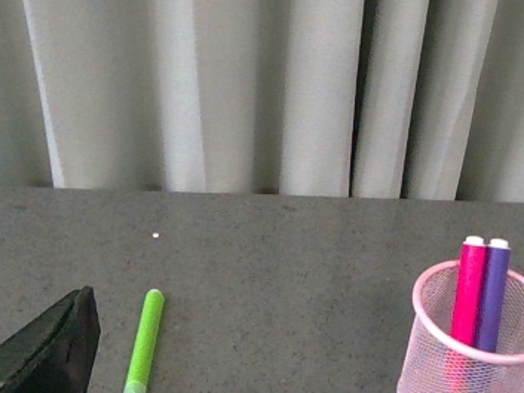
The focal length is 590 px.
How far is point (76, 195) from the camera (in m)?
0.65
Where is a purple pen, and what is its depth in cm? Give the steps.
Pixel: (496, 258)
Opposite edges: (484, 350), (500, 239)
Size in the image = √((500 − 484)² + (350 − 239)²) = 112 px
Real size ≈ 6.9 cm
Distance from the camera = focal length × real size ÷ size in the image = 590 × 6.9 ÷ 112 = 36.3 cm
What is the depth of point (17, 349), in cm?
8.1
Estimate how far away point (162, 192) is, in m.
0.67
